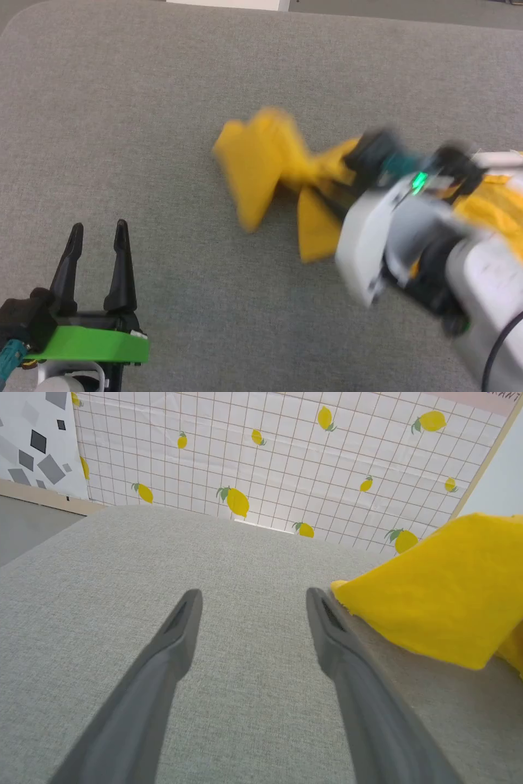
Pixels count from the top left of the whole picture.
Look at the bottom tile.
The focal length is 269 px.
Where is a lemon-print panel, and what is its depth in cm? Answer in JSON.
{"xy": [278, 463], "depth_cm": 82.3}
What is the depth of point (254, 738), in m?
0.169
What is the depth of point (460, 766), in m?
0.168
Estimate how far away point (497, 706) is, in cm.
20.7
